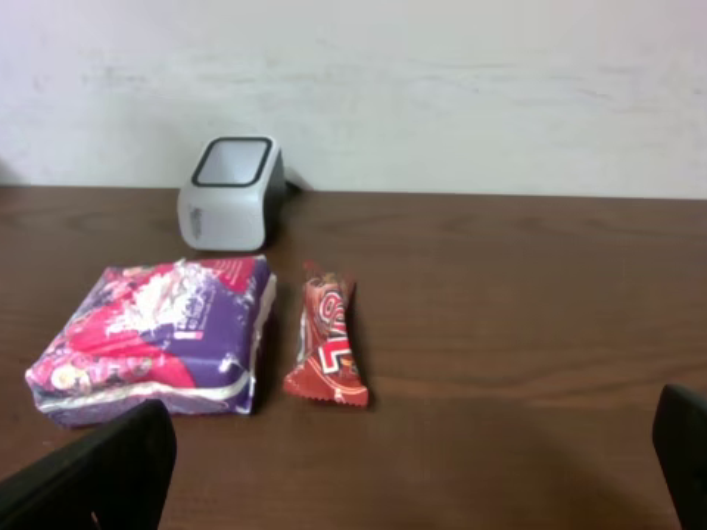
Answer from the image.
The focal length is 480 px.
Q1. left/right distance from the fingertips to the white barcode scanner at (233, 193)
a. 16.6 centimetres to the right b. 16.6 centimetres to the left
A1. b. 16.6 centimetres to the left

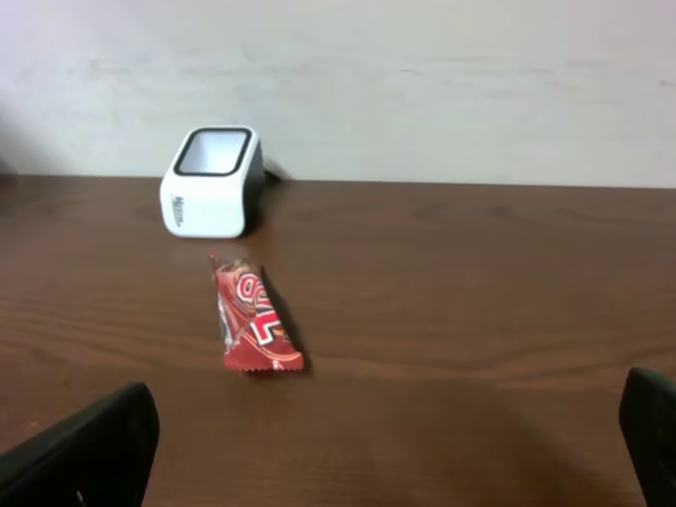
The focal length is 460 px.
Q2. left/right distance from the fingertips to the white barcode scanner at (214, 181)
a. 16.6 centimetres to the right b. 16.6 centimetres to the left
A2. b. 16.6 centimetres to the left

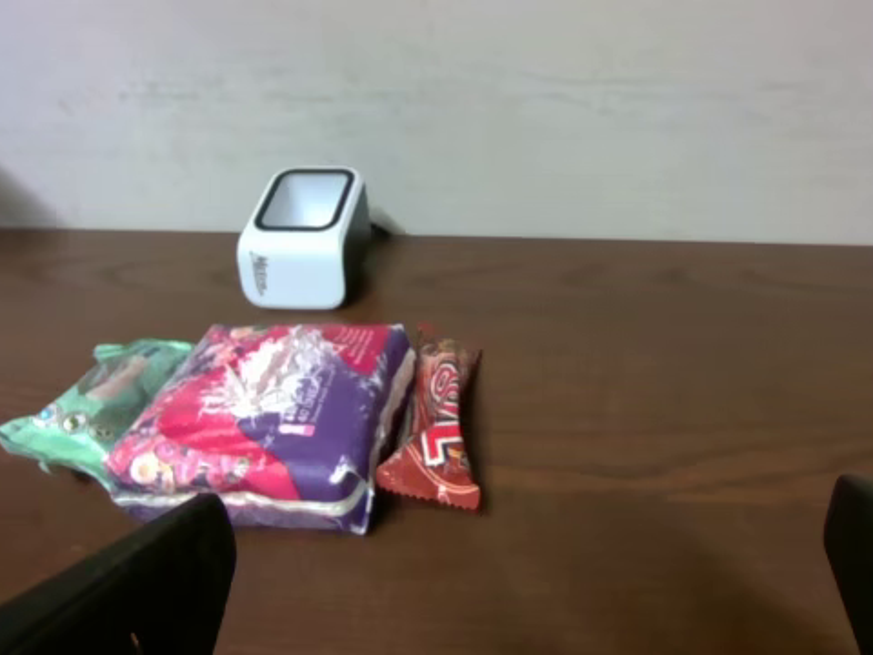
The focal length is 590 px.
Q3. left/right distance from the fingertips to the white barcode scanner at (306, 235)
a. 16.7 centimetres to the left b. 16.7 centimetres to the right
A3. a. 16.7 centimetres to the left

